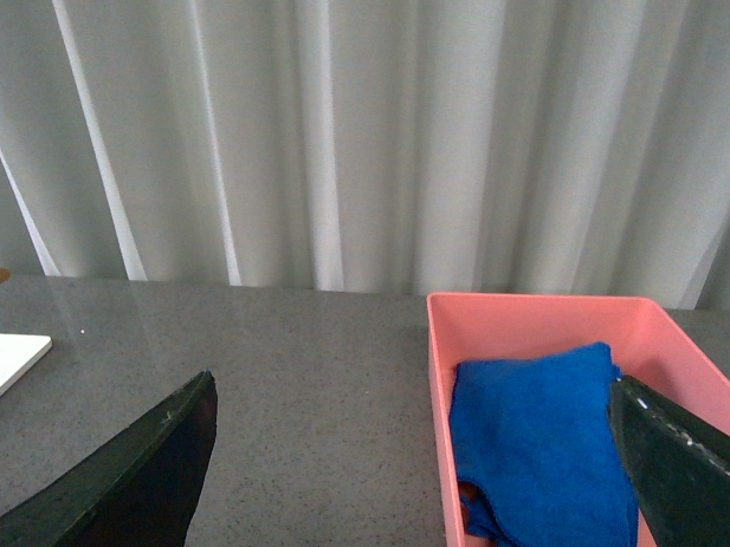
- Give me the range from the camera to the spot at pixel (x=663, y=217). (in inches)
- about 25.0 in
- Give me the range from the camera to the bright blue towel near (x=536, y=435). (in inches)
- about 16.1 in
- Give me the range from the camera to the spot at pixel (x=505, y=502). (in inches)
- about 14.7 in
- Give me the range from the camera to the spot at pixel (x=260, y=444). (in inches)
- about 18.1 in
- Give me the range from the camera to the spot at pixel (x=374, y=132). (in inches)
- about 24.2 in
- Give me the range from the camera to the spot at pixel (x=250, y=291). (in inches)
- about 28.8 in
